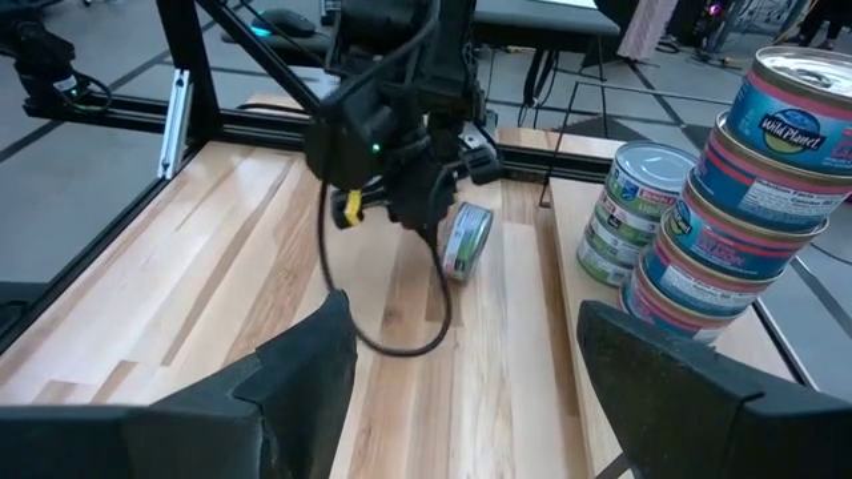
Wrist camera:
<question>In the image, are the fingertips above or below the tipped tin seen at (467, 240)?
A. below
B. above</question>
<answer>A</answer>
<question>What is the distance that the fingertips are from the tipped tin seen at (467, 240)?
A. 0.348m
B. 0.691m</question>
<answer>A</answer>
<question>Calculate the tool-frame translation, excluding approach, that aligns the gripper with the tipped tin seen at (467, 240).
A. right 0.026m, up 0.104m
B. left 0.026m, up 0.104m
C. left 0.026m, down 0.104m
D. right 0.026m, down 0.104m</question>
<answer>D</answer>
